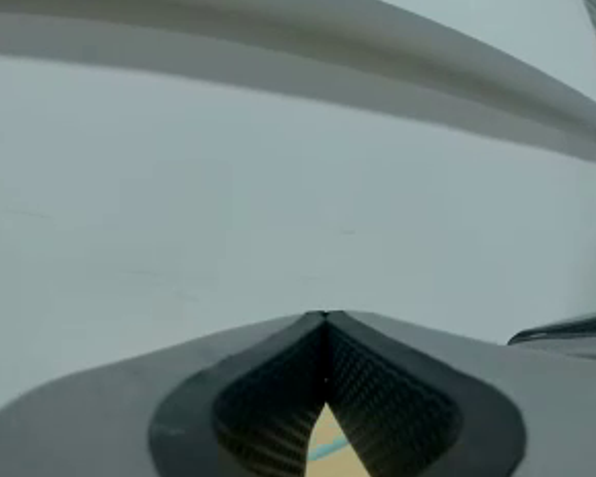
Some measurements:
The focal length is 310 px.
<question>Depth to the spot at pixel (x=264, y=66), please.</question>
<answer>~551 mm</answer>
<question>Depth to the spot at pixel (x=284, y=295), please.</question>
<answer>~582 mm</answer>
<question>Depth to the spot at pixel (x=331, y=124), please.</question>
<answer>~602 mm</answer>
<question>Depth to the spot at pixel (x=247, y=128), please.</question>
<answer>~548 mm</answer>
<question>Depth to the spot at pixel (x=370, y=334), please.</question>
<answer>~94 mm</answer>
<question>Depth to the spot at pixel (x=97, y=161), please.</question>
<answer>~469 mm</answer>
